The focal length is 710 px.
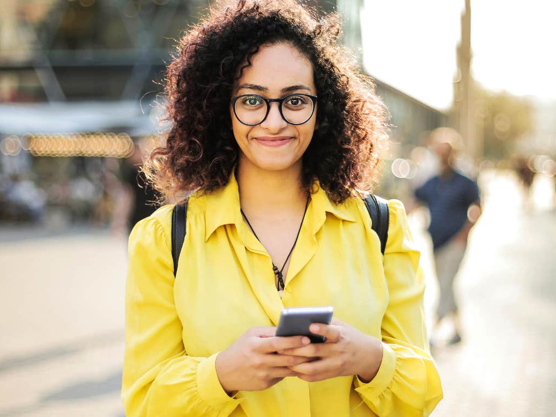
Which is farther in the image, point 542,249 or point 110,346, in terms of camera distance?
point 542,249

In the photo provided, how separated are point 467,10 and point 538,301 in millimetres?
13422

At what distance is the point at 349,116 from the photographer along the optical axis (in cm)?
227

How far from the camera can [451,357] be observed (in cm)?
677

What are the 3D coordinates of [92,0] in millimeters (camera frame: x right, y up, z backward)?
(-8704, 9742, -33309)

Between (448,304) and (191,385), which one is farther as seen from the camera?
(448,304)

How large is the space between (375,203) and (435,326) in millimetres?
5666

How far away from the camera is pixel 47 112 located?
24.0m

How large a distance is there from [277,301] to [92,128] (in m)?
21.5

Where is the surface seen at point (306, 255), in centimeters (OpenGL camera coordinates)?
(8, -13, -200)

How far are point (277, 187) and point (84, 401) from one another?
4028 mm

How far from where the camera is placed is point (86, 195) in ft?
72.2

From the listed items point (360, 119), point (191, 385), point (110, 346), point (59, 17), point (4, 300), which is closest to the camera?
point (191, 385)

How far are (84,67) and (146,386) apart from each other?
110 ft

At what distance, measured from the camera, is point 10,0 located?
34.1 meters

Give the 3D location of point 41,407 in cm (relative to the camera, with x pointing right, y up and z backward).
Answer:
(-180, -151, -541)

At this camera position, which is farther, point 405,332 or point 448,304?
point 448,304

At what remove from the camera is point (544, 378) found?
5.98m

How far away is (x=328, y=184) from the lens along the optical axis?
2160 millimetres

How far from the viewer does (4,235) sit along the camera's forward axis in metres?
18.3

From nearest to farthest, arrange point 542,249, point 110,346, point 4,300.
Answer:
point 110,346 < point 4,300 < point 542,249

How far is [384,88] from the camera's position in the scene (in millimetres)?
31736

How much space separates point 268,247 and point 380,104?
70cm
